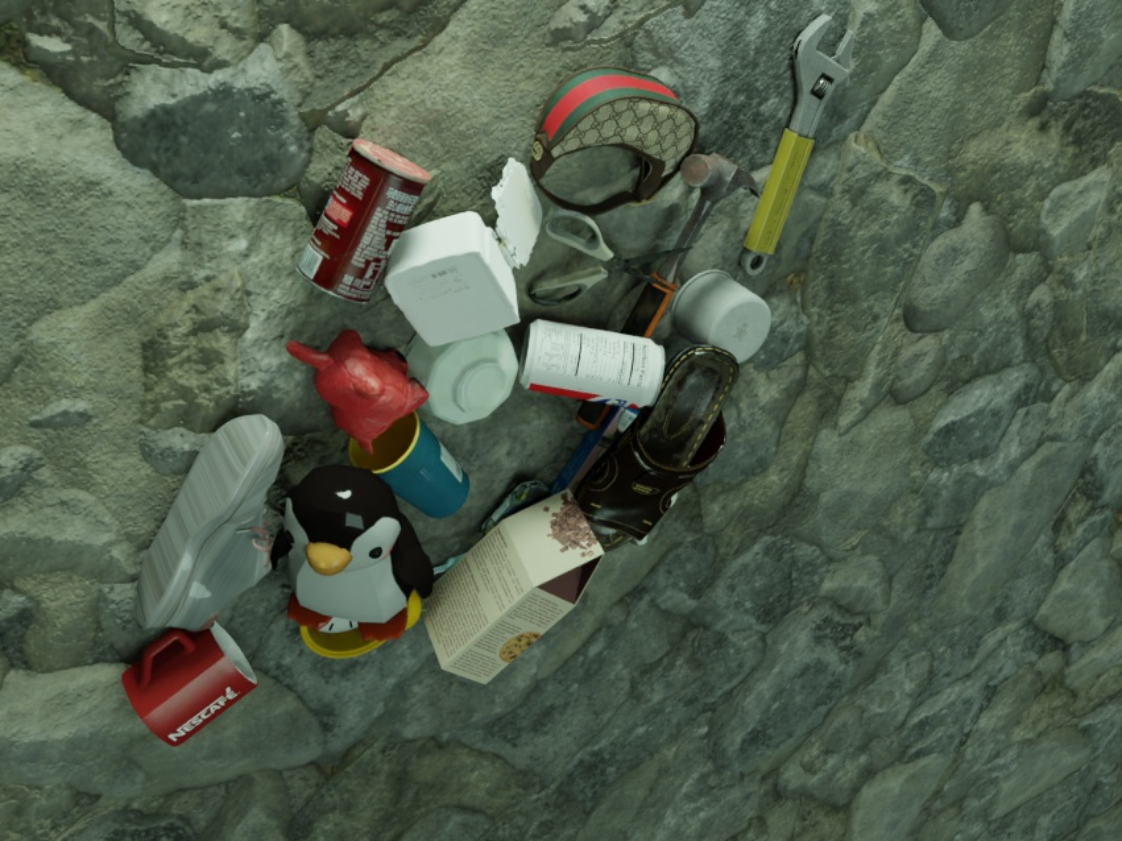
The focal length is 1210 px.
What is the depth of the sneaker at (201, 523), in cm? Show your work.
Edges: (266, 416), (154, 629)
Actual size across the view ≈ 21.9 cm
Size in the image = √((266 − 154)² + (629 − 416)²) = 241 px
Distance = focal length × actual size ÷ size in the image = 1210 × 21.9 ÷ 241 = 110.0 cm
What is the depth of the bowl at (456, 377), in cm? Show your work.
Edges: (408, 371), (519, 371)
Actual size across the view ≈ 10.6 cm
Size in the image = 519 − 408 = 111 px
Distance = focal length × actual size ÷ size in the image = 1210 × 10.6 ÷ 111 = 115.5 cm
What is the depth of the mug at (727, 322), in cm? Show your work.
Edges: (676, 291), (767, 336)
Actual size across the view ≈ 10.8 cm
Size in the image = √((767 − 676)² + (336 − 291)²) = 102 px
Distance = focal length × actual size ÷ size in the image = 1210 × 10.8 ÷ 102 = 128.1 cm
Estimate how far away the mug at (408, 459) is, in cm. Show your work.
Edges: (350, 438), (456, 511)
Actual size across the view ≈ 12.5 cm
Size in the image = √((456 − 350)² + (511 − 438)²) = 129 px
Distance = focal length × actual size ÷ size in the image = 1210 × 12.5 ÷ 129 = 117.2 cm
